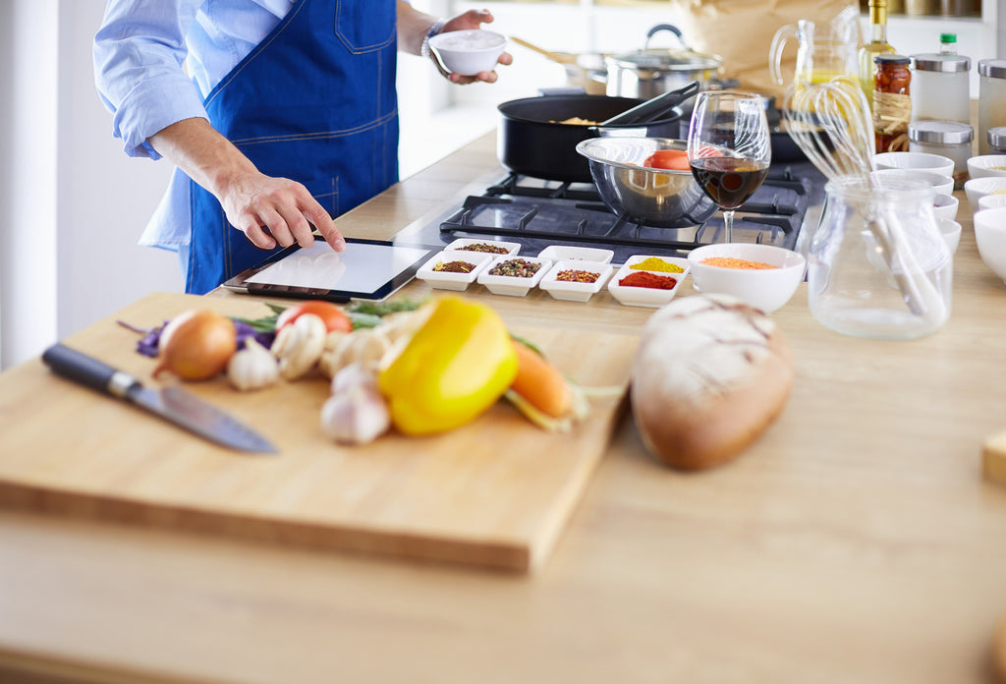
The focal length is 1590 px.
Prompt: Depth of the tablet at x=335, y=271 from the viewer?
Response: 1.84 metres

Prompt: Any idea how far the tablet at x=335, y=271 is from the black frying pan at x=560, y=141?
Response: 0.44 metres

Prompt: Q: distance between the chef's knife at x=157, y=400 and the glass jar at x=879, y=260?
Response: 0.72 metres

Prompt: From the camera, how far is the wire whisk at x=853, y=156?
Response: 1.68 metres

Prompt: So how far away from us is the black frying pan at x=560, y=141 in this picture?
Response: 2.13 metres

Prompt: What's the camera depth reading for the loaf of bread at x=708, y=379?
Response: 1.35 metres

